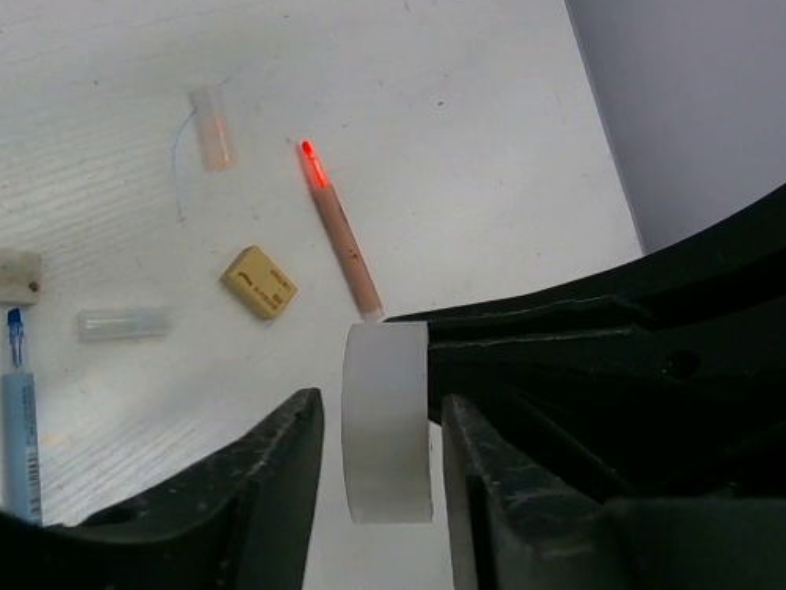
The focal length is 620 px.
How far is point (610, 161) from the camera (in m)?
0.55
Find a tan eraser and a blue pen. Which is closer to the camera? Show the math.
Tan eraser: at (255, 279), depth ≈ 30.4 cm
Blue pen: at (18, 381), depth ≈ 23.9 cm
Depths: 23.9 < 30.4
Closer: blue pen
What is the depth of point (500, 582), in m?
0.06
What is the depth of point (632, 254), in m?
0.57
